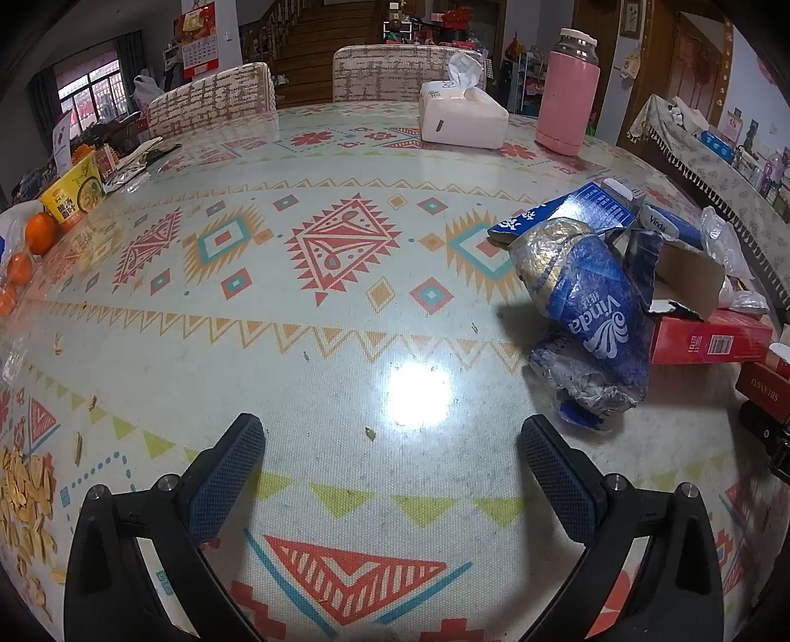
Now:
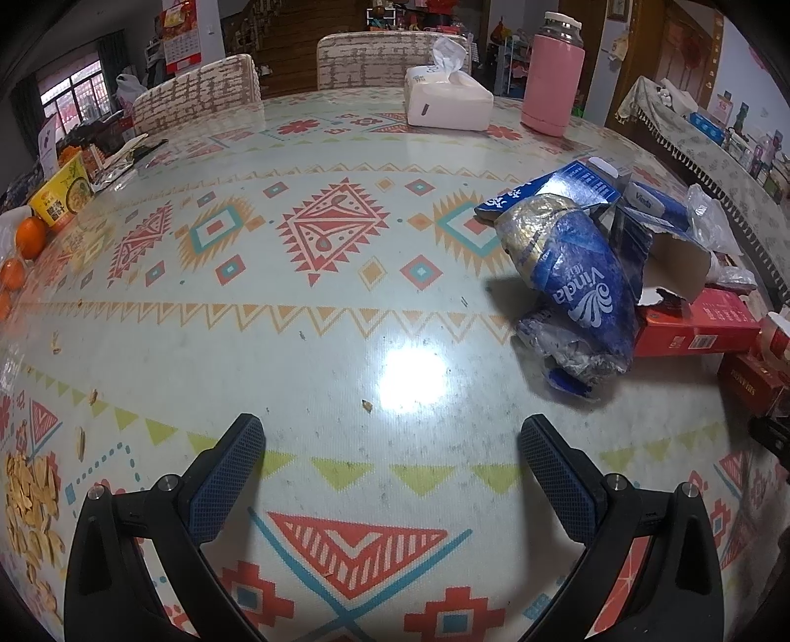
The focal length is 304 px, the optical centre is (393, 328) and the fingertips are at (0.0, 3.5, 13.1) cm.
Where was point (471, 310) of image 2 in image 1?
[482, 337]
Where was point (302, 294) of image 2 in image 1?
[308, 313]
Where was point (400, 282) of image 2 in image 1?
[409, 305]
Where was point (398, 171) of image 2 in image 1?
[411, 188]
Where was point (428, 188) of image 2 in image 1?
[441, 207]
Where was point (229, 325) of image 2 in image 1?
[232, 341]
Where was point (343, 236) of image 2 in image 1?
[352, 254]
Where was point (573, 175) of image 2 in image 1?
[589, 197]
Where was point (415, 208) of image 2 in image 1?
[428, 228]
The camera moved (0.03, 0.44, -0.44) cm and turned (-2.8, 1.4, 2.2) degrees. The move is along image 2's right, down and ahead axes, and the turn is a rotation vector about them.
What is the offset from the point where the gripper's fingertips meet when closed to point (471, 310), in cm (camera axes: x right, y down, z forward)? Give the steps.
Same point in image 1: (482, 337)
Lens distortion: small
Corrected for the turn = (482, 337) rotated by (2.8, -1.4, -2.2) degrees = (474, 319)
Disparity in y = 319 − 310 = 9 px, too small to triangulate
Depth by eye ≈ 14.7 cm
Right of the camera = (x − centre x) × depth ÷ focal length = (471 − 393) × 14.7 ÷ 304 = 3.8 cm
Down from the camera = (y − centre y) × depth ÷ focal length = (310 − 328) × 14.7 ÷ 304 = -0.9 cm
Offset = (right, down, depth) − fingertips = (3.8, -0.9, 14.7) − (0.0, 3.5, 13.1) = (3.8, -4.4, 1.6) cm
Between the fingers? no
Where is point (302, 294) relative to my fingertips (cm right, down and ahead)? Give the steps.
Same point in image 1: (308, 313)
Lens distortion: small
Corrected for the turn = (308, 313) rotated by (2.8, -1.4, -2.2) degrees = (299, 301)
Disparity in y = 301 − 294 = 7 px, too small to triangulate
Depth by eye ≈ 15.3 cm
Right of the camera = (x − centre x) × depth ÷ focal length = (302 − 393) × 15.3 ÷ 304 = -4.6 cm
Down from the camera = (y − centre y) × depth ÷ focal length = (294 − 328) × 15.3 ÷ 304 = -1.7 cm
Offset = (right, down, depth) − fingertips = (-4.6, -1.7, 15.3) − (0.0, 3.5, 13.1) = (-4.6, -5.2, 2.2) cm
Between the fingers? no
